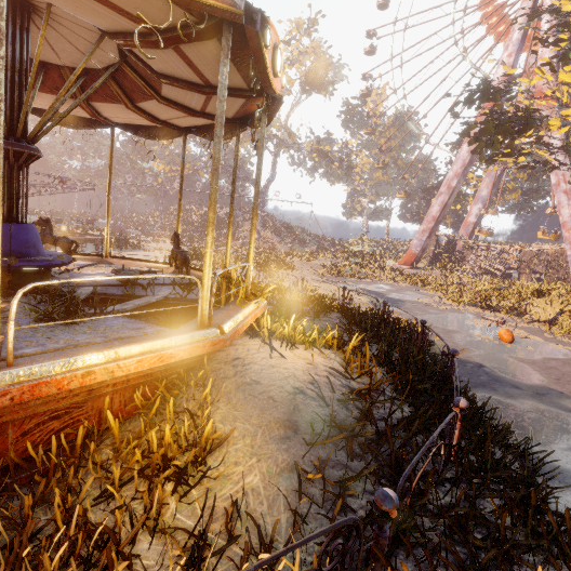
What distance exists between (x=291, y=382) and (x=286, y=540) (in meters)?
1.68

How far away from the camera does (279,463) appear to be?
3357 millimetres

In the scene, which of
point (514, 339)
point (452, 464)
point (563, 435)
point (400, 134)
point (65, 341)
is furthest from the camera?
point (400, 134)

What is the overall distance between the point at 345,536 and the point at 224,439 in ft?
4.09

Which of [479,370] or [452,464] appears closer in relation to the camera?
[452,464]

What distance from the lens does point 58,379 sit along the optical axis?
2.75 metres

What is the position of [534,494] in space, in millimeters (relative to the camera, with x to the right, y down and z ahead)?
(2210, 1840, 3071)

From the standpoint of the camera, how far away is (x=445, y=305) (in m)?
18.1

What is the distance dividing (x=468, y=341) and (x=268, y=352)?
943 centimetres

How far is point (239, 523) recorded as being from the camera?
287 cm

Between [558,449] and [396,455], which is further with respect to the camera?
[558,449]

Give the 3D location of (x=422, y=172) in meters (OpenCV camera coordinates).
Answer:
(28.50, -23.55, 69.38)

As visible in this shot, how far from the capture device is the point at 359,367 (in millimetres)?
4610

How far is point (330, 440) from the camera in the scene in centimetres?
334

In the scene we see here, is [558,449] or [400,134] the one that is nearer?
[558,449]

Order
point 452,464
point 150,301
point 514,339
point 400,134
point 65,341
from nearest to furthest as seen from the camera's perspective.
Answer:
1. point 65,341
2. point 452,464
3. point 150,301
4. point 514,339
5. point 400,134

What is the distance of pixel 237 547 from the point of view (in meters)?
2.70

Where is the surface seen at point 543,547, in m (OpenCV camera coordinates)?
(2.34, 2.36, 3.17)

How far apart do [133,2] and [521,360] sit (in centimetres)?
1200

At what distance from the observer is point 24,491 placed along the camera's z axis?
309cm

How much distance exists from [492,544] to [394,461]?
876 millimetres

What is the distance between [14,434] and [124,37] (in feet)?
14.2

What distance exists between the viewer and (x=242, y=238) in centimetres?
4688
